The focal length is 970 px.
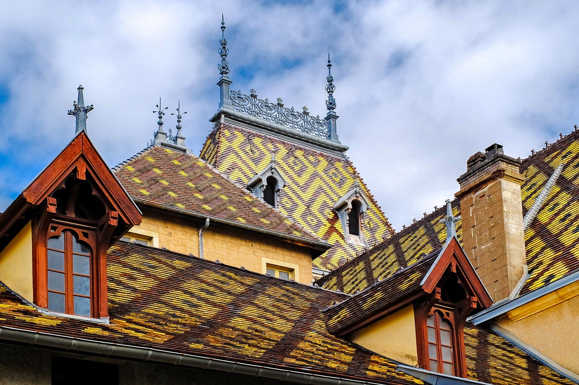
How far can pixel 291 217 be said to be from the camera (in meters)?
32.0

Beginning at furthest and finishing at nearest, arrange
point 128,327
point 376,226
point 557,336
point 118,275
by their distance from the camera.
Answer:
point 376,226, point 557,336, point 118,275, point 128,327

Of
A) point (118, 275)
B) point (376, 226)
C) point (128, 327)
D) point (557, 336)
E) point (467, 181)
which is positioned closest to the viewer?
point (128, 327)

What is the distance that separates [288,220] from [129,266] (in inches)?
418

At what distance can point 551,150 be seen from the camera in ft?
77.3

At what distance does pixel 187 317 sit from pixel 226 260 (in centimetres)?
1000

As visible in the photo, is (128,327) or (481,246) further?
(481,246)

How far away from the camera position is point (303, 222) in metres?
32.2

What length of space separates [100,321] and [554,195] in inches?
503

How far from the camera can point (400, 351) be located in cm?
1368

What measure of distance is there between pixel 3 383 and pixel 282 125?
2907cm

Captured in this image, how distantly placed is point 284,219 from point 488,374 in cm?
1020

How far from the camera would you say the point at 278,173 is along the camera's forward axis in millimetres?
31875

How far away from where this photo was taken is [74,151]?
37.4 feet

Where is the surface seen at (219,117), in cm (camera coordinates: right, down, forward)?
(-262, -281, 3622)

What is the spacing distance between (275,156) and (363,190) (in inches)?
137

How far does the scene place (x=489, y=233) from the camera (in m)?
19.5

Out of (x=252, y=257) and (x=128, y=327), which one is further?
(x=252, y=257)

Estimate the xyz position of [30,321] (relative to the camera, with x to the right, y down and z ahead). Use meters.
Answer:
(-2.65, 1.32, 9.91)

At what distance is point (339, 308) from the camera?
594 inches

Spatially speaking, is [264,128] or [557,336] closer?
[557,336]

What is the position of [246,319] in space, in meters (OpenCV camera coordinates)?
(-0.59, 1.72, 13.20)

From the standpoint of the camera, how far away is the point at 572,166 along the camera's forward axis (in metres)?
21.6
